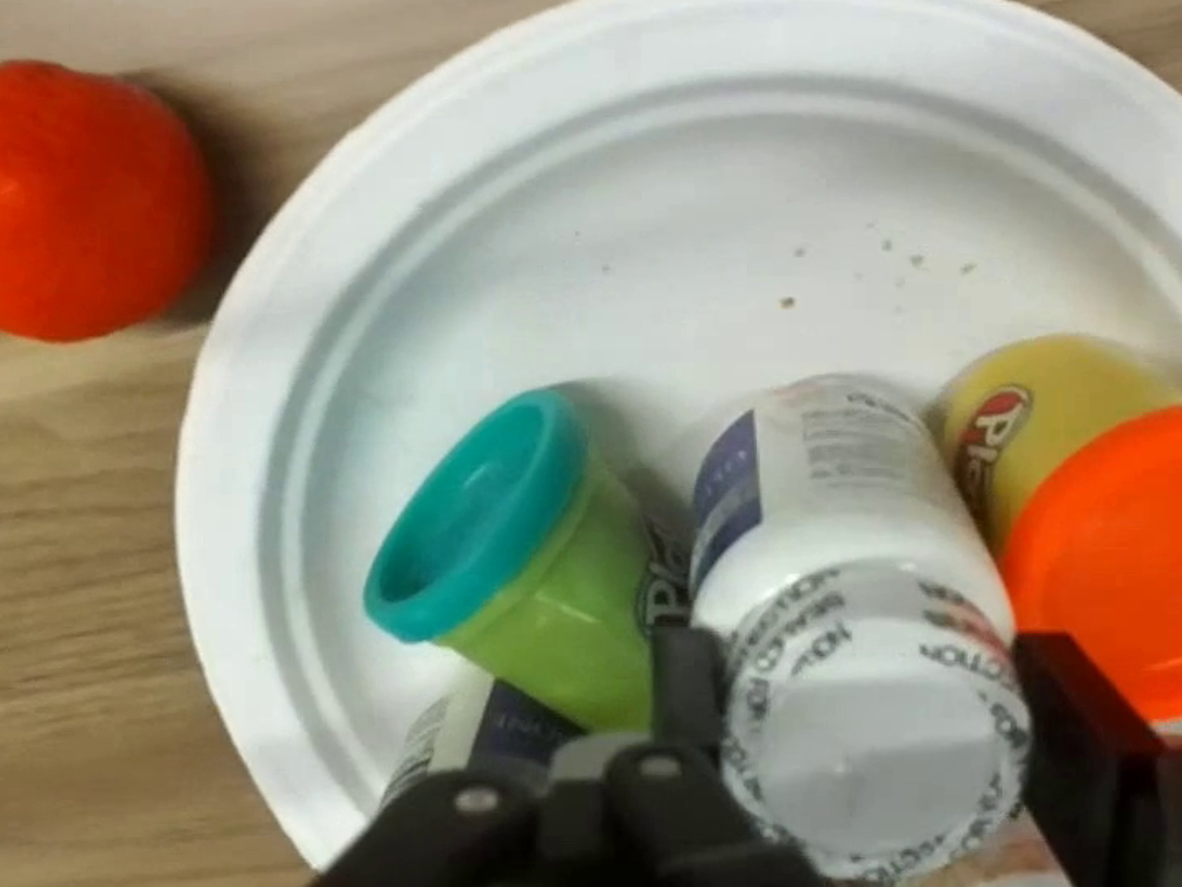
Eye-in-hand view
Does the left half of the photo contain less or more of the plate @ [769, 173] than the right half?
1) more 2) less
2)

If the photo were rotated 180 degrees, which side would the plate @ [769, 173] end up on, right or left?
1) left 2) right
1)

